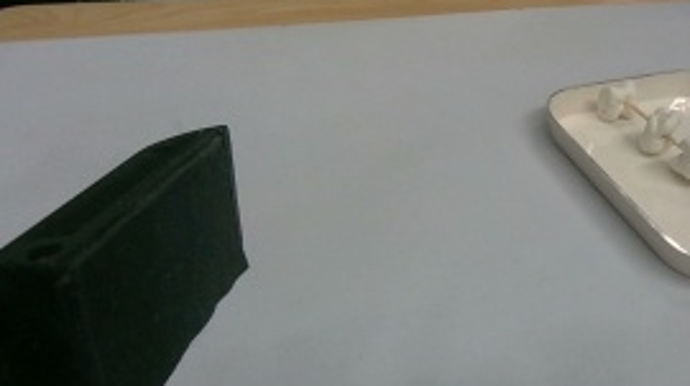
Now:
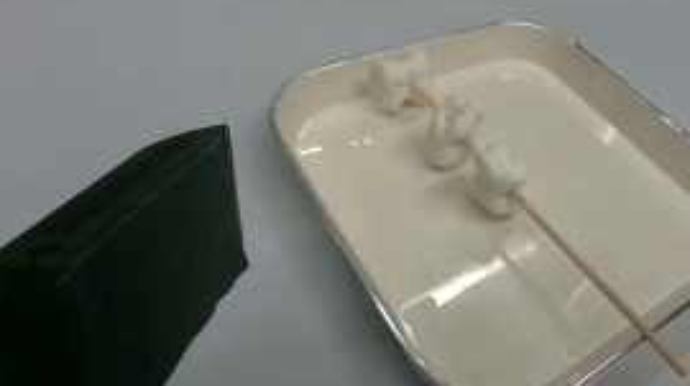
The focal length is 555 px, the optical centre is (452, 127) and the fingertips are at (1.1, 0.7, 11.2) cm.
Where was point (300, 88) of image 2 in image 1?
[560, 98]
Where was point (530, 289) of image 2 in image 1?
out of view
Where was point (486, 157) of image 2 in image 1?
[689, 141]
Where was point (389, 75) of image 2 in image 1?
[615, 95]
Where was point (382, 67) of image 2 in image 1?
[610, 90]
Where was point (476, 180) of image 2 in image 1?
[679, 157]
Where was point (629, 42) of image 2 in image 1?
out of view
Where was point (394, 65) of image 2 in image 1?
[617, 90]
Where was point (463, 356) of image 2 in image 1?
[688, 243]
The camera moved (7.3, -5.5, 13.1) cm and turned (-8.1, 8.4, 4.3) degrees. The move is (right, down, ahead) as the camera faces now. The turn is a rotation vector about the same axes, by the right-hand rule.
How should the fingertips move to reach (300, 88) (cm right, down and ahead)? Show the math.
Same point in image 1: (560, 98)
Lens distortion: small
Without the rotation = (560, 98) rotated by (8.1, -8.4, -4.3) degrees = (473, 14)
Parallax in x = 473 - 300 = 173 px
Pixels from centre = 473 - 452 = 21 px
Depth = (focal length * move right - pixels from centre * move ahead) / parallax = (555 * 7.3 - 21 * 13.1) / 173 = (4051.5 - 275.1) / 173 = 3776.4 / 173 = 21.8 cm
Right of the camera = (x - centre x) * depth / focal length = (300 - 452) * 21.8 / 555 = -6.0 cm
Down from the camera = (y - centre y) * depth / focal length = (88 - 127) * 21.8 / 555 = -1.5 cm
Offset = (right, down, depth) - fingertips = (-6.0, -1.5, 21.8) - (1.1, 0.7, 11.2) = (-7.1, -2.2, 10.6) cm
Is that point where the fingertips would close? no
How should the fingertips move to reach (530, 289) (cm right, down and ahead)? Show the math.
Same point in image 1: out of view, so can't triangulate
Estimated depth: about 18.5 cm
Right of the camera = (x - centre x) * depth / focal length = (530 - 452) * 18.5 / 555 = 2.6 cm
Down from the camera = (y - centre y) * depth / focal length = (289 - 127) * 18.5 / 555 = 5.4 cm
Offset = (right, down, depth) - fingertips = (2.6, 5.4, 18.5) - (1.1, 0.7, 11.2) = (1.5, 4.7, 7.3) cm
Is that point where the fingertips would close? no
